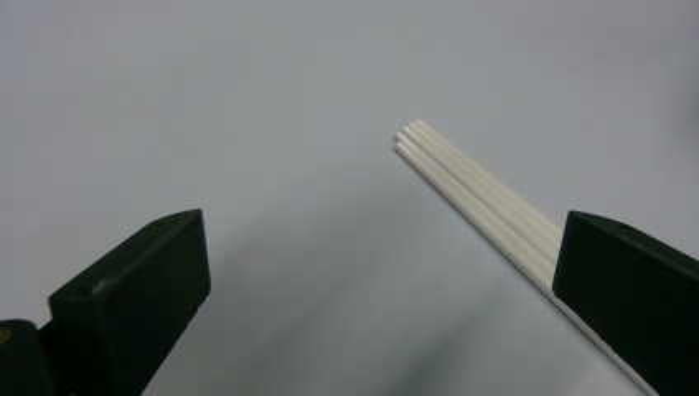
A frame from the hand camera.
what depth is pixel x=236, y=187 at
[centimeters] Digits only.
15.3

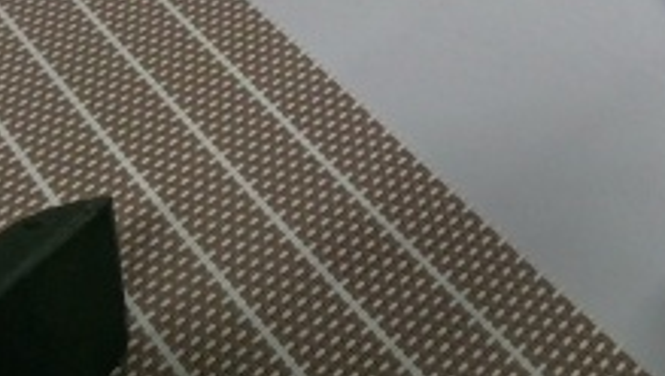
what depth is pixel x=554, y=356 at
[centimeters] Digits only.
9.6

